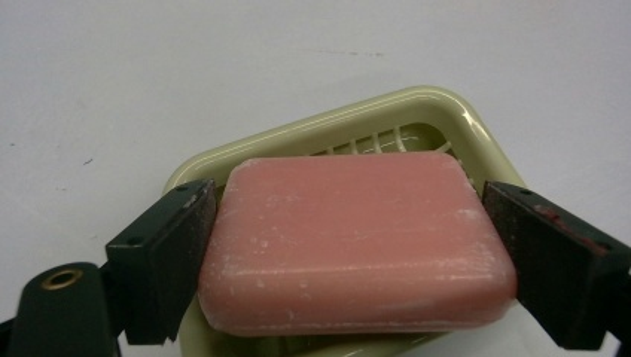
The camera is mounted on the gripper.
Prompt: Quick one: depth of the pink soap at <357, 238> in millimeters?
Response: Roughly 75 mm

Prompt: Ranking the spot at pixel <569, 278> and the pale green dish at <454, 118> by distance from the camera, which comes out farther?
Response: The pale green dish at <454, 118>

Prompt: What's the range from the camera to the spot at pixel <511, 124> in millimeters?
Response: Roughly 156 mm

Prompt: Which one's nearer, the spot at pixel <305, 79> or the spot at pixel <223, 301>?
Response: The spot at pixel <223, 301>

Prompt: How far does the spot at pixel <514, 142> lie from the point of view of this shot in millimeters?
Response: Roughly 152 mm

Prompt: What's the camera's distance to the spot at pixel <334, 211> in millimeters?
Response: Roughly 81 mm

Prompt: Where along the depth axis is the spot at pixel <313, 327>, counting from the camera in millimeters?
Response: Roughly 72 mm

